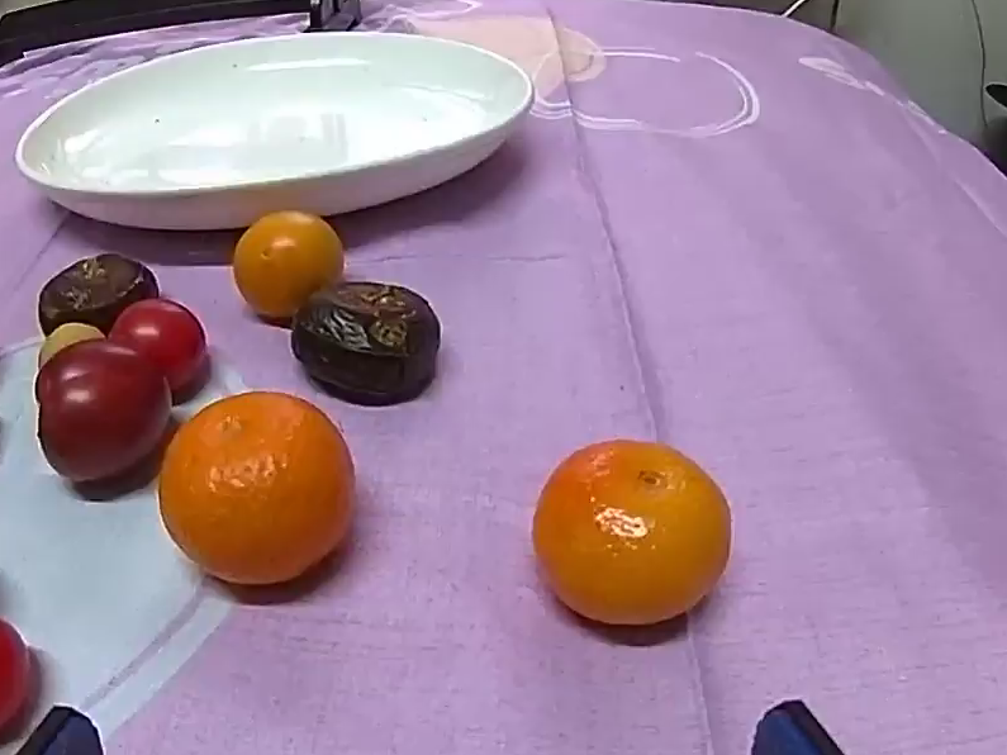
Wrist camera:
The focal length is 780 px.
what depth is the dark brown fruit @ [367, 340] at
A: 8.4 inches
B: 12.4 inches
=> A
width of the dark brown fruit @ [367, 340]?
A: 1.7 inches
B: 0.8 inches
C: 0.4 inches
=> A
What does the larger orange @ [255, 478] measure across?
A: 1.7 inches
B: 1.2 inches
=> A
what is distance between the larger orange @ [255, 478] and the white plate @ [227, 134]
A: 46.8 inches
B: 94.9 inches
C: 23.1 inches
D: 11.4 inches
=> D
the depth at the larger orange @ [255, 478]?
A: 3.5 inches
B: 6.4 inches
=> B
